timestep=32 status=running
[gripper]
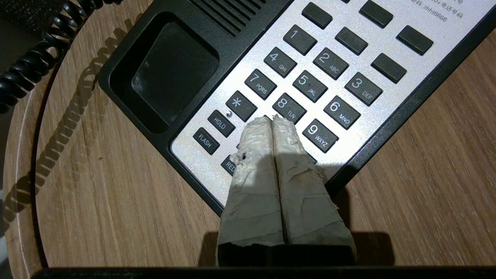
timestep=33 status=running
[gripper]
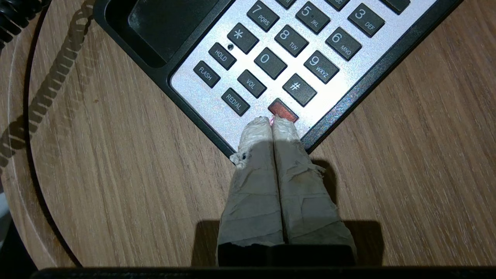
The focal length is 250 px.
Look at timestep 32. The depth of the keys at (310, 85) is twelve centimetres.
